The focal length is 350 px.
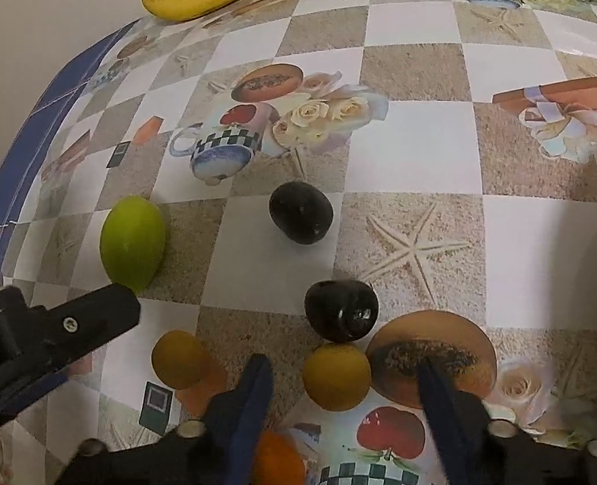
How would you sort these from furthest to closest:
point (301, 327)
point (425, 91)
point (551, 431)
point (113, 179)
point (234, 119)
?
point (113, 179), point (234, 119), point (425, 91), point (301, 327), point (551, 431)

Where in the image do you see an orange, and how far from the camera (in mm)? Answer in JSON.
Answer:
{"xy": [270, 480], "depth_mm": 99}

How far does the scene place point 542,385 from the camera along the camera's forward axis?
0.103 meters

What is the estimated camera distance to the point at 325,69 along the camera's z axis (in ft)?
0.703

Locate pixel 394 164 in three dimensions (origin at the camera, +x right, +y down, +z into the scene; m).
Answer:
(0.047, -0.039, 0.166)

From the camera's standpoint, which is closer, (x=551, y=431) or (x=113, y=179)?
(x=551, y=431)

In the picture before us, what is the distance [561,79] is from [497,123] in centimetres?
6.8

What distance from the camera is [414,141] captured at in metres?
0.168

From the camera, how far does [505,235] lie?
133 millimetres

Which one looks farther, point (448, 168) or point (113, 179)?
point (113, 179)

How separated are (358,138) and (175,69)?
0.704 ft

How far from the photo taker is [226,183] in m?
0.200

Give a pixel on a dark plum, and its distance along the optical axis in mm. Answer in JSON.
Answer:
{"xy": [341, 309], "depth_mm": 124}

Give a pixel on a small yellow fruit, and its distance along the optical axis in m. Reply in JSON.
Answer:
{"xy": [337, 376], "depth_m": 0.116}

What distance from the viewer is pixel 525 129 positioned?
14.9 cm

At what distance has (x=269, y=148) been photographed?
7.83 inches

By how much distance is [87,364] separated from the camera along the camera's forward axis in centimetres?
18.5

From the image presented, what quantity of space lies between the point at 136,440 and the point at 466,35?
0.323m

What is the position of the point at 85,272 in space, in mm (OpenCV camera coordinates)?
(-156, 18, 220)

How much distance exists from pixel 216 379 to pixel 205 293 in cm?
4.4
